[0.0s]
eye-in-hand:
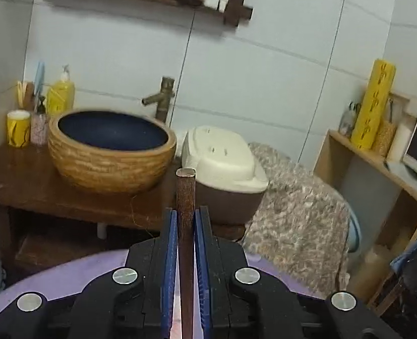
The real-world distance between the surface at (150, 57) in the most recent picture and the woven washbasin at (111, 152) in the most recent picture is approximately 480 millimeters.
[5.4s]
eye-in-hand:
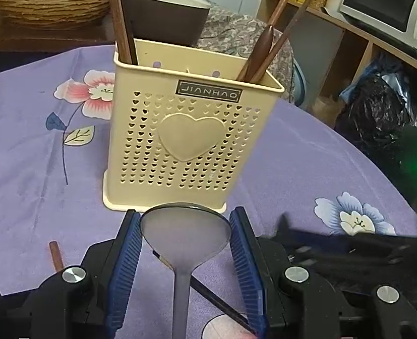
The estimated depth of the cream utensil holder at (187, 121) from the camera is 249 millimeters.
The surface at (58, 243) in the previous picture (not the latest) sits 925 millimeters from the camera.
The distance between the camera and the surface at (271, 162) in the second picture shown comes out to 451 millimeters.
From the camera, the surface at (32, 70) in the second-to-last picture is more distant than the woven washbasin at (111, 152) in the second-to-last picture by 240 millimeters.
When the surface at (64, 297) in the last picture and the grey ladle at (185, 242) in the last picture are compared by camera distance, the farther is the grey ladle at (185, 242) in the last picture.
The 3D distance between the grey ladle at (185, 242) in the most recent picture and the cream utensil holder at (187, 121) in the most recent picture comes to 142 millimeters.
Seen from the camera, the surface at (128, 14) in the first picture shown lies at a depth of 960 millimeters.
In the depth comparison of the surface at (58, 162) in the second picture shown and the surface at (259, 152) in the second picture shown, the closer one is the surface at (58, 162) in the second picture shown.
